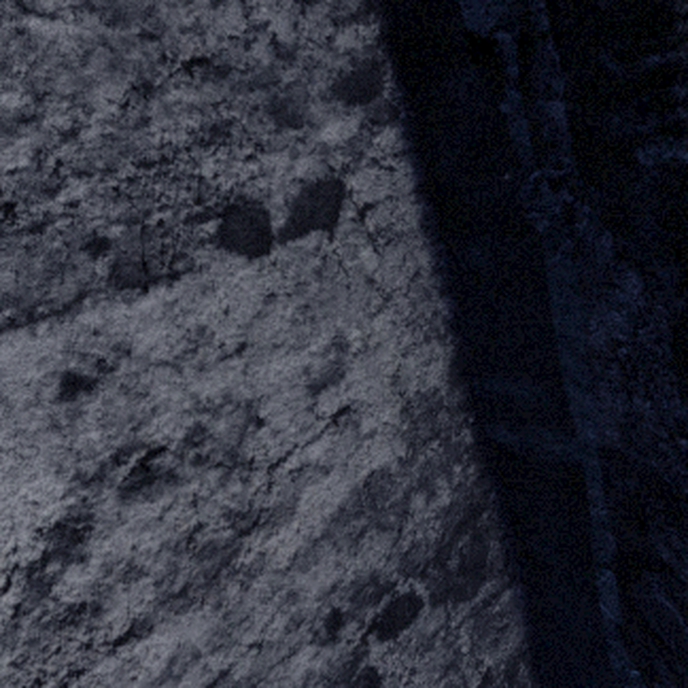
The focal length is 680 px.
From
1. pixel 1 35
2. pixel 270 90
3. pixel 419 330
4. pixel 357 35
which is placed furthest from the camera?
pixel 419 330

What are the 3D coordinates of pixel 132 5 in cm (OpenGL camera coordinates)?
(-51, 83, -160)

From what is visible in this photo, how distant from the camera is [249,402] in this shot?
76.0 inches

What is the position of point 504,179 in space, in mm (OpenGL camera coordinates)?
(490, 505, -1983)

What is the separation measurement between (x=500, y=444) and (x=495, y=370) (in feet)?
1.04

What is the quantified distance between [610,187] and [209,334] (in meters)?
1.13

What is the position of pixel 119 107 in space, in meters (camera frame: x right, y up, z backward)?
(-0.53, 0.58, -1.62)

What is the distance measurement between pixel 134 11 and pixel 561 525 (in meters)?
2.10

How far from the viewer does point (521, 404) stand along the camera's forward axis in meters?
2.34

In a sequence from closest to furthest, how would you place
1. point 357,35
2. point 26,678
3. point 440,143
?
point 26,678, point 357,35, point 440,143

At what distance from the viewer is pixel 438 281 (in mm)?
2308

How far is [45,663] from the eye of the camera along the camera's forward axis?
5.59ft

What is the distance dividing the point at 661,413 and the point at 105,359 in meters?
1.49

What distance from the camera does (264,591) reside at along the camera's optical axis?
204 cm

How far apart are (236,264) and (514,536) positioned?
5.18ft

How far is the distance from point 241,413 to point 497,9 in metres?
1.32

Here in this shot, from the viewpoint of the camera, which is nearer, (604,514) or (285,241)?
(285,241)

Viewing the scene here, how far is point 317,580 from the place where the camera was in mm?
2143

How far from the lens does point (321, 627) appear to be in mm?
2173

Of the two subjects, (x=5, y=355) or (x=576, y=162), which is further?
(x=576, y=162)

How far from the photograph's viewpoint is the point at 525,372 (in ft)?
7.42

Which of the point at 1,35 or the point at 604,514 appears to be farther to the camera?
the point at 604,514

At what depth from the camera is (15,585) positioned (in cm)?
164
